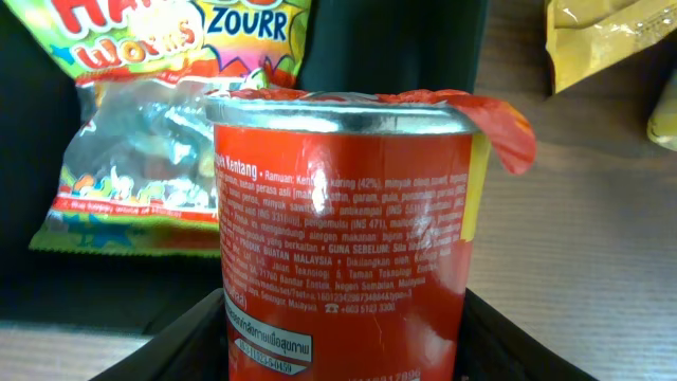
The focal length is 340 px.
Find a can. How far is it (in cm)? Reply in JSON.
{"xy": [339, 212], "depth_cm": 5.8}
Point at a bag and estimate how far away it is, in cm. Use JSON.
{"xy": [138, 159], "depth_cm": 16.4}
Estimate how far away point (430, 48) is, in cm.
18.5
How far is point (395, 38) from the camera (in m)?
0.194
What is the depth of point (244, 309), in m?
0.070
